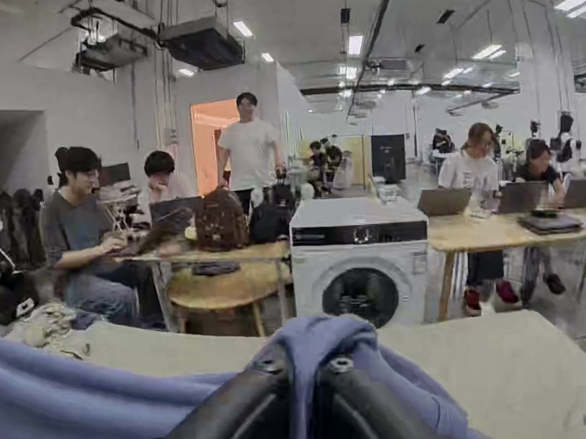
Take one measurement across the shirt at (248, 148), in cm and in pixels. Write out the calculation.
Real span ≈ 63.6 cm
Endpoints: (246, 122), (253, 187)
Span in the image = √((253 − 246)² + (187 − 122)²) = 65 px
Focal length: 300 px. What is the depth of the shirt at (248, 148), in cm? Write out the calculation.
Depth = focal length × real span / span in the image = 300 × 63.6 / 65 = 293.5 cm
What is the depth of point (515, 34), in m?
4.645
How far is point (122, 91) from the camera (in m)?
5.193
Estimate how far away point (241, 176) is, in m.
2.839
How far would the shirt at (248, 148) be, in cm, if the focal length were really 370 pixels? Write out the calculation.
Depth = focal length × real span / span in the image = 370 × 63.6 / 65 = 362.0 cm
